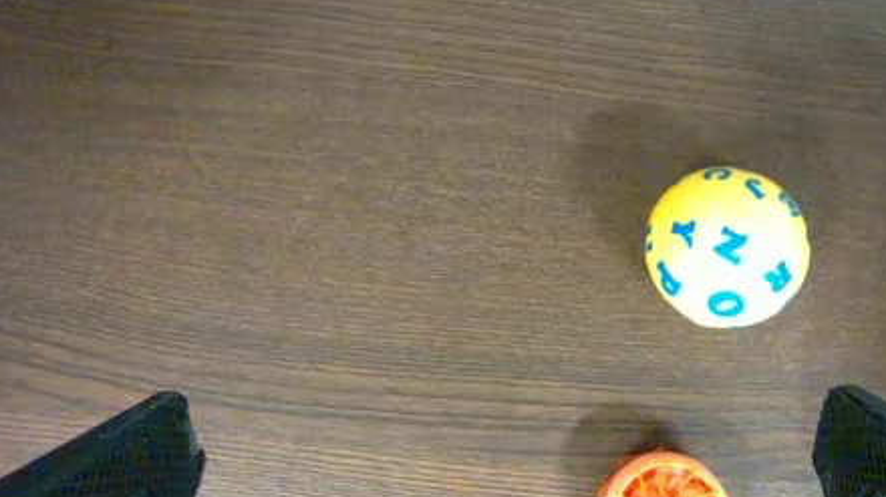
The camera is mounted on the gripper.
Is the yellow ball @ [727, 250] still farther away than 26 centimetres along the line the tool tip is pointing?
no
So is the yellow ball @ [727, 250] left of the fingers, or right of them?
right
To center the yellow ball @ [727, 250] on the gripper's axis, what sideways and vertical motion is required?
8.0 centimetres to the right, 5.4 centimetres down
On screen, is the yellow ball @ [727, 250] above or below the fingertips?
above
